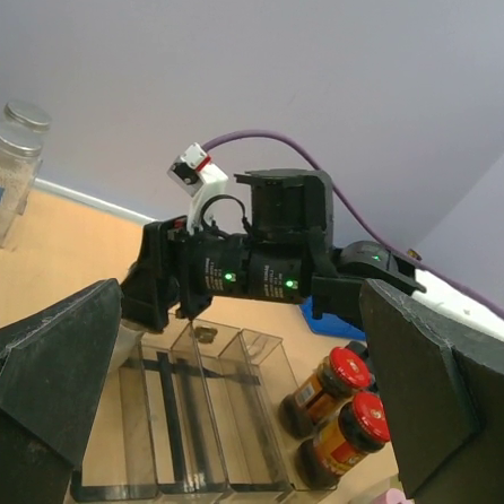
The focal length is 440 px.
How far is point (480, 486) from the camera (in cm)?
7.9
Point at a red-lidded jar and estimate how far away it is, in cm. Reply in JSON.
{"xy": [340, 374], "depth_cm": 57.0}
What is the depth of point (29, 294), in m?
0.552
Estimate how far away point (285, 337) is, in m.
0.807
